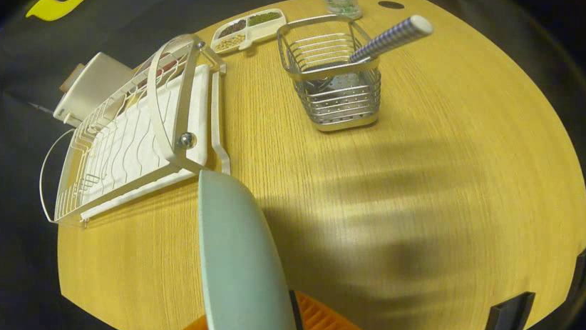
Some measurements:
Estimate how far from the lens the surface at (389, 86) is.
Around 248 mm.
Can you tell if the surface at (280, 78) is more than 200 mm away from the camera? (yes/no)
Yes.
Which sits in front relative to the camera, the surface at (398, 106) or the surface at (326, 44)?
The surface at (398, 106).
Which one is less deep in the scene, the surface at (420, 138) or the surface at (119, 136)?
The surface at (420, 138).
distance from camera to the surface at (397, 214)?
Around 183 mm.
